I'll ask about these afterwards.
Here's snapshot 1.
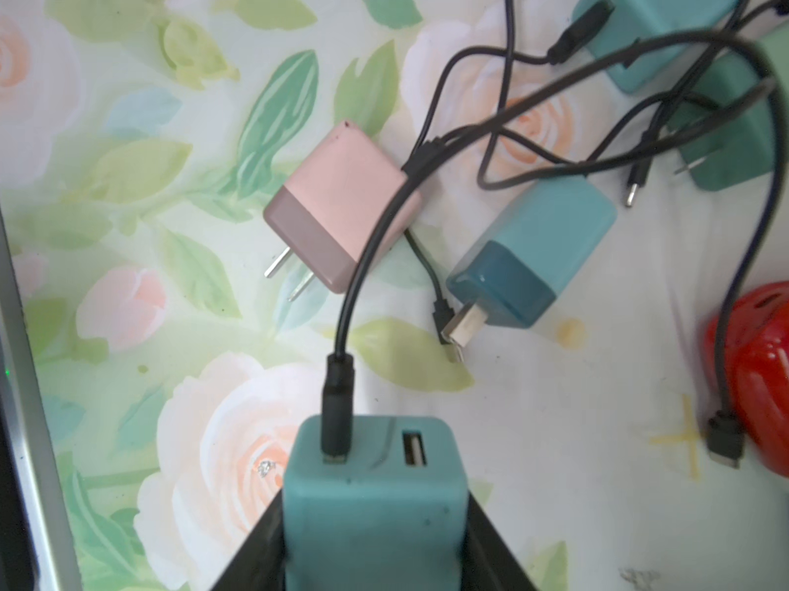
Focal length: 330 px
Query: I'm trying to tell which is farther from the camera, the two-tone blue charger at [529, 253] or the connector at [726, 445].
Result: connector
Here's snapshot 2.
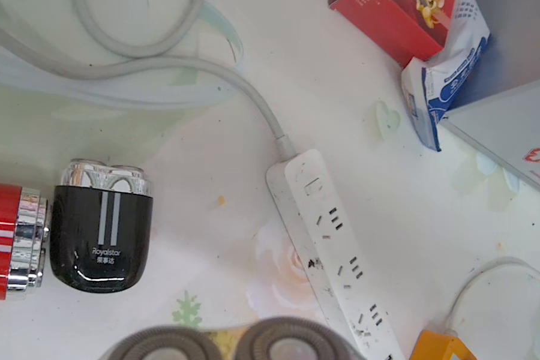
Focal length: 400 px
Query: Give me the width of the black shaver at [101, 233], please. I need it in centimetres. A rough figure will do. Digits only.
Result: 5
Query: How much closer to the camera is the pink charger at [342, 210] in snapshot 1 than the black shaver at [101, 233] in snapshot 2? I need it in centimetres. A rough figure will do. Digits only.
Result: 12
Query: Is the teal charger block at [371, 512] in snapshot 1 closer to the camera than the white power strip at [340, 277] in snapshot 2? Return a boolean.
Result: true
